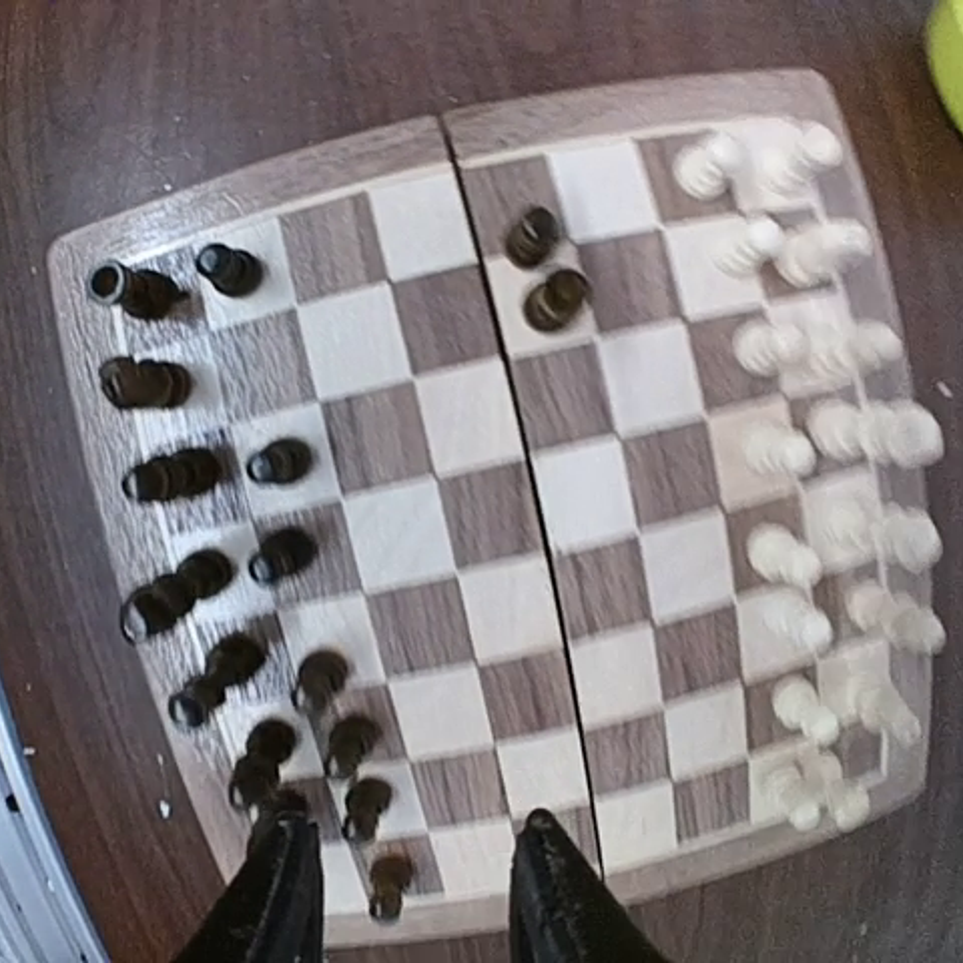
Q: To get the tool pointing straight at the dark pawn at pixel (x=229, y=269), which way do I go and by how much?
A: left: 5.1 centimeters, up: 6.7 centimeters
Q: How far must you still advance to be level with the board at pixel (x=528, y=506)?
A: around 12.2 centimeters
Q: Left or right: where is the board at pixel (x=528, y=506) relative to the jaws?
A: right
